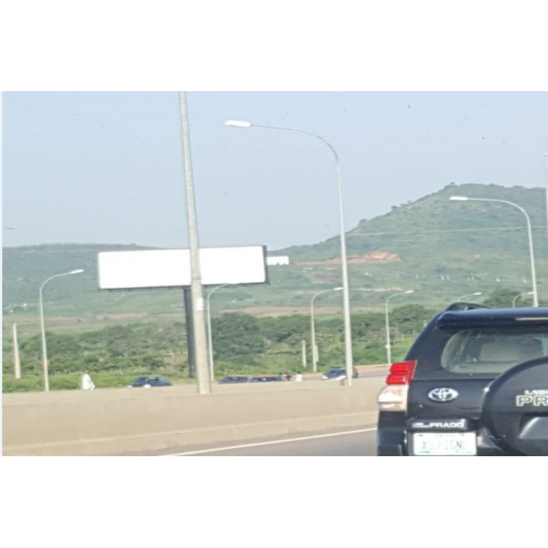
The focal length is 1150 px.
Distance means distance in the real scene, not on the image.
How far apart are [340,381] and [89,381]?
13.8 m

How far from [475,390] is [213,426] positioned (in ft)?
29.4

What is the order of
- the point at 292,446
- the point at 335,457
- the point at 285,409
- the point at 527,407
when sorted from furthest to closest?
1. the point at 285,409
2. the point at 292,446
3. the point at 335,457
4. the point at 527,407

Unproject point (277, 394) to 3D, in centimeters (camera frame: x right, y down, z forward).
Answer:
(5, 185, 1770)

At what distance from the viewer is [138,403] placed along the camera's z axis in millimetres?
14711

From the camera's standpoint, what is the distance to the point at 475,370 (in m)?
7.32

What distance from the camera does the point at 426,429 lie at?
7.30m

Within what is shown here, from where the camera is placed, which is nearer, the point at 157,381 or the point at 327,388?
the point at 327,388

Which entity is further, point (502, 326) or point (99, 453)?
point (99, 453)

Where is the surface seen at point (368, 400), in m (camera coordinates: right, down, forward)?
(1.69, 2.24, 20.41)

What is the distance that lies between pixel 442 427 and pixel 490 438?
327 mm

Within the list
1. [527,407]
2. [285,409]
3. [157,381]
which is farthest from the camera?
[157,381]

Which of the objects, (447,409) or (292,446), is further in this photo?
(292,446)

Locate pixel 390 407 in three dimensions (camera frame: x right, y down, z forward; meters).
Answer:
(0.76, 0.88, 7.52)

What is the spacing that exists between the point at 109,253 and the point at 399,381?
66.8 metres

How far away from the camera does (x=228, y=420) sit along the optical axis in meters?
16.2

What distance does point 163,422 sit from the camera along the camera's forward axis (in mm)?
14891

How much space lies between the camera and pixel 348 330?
3269 cm

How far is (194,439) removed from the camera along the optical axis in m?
15.2

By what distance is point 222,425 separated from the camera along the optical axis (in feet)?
52.5

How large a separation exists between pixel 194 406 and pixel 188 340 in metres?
52.0

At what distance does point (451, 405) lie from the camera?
23.7ft

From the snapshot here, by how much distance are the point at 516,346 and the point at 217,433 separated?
28.9ft
